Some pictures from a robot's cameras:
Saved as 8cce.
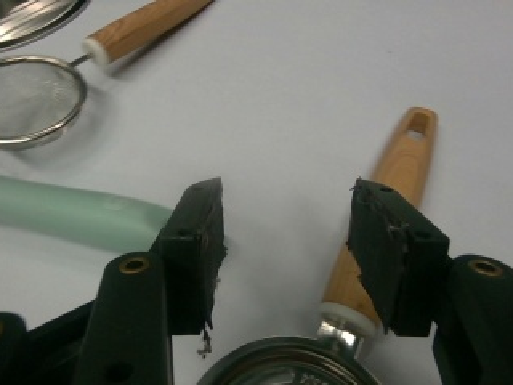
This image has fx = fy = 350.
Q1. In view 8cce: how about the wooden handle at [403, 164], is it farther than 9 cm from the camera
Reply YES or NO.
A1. YES.

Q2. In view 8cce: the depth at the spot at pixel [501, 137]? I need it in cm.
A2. 18.3

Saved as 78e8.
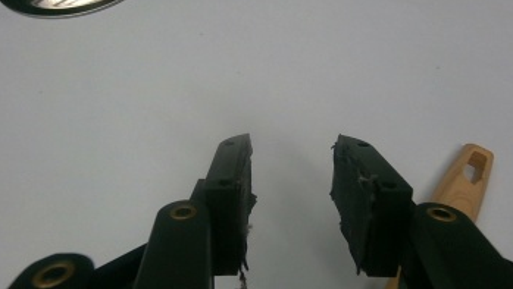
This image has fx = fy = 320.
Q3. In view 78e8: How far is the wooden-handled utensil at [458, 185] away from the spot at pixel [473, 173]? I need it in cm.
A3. 2.0

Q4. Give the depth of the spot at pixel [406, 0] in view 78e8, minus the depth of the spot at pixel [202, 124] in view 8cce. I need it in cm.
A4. 5.1

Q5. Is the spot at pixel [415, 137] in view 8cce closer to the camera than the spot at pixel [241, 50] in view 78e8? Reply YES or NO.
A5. YES.

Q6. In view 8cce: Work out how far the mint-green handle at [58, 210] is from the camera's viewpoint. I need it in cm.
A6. 16.0

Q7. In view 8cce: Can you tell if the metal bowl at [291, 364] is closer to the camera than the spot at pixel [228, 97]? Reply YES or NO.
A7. YES.

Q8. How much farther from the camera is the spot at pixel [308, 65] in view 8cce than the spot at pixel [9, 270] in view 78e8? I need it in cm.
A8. 6.2

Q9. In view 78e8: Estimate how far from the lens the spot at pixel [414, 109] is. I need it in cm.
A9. 20.5

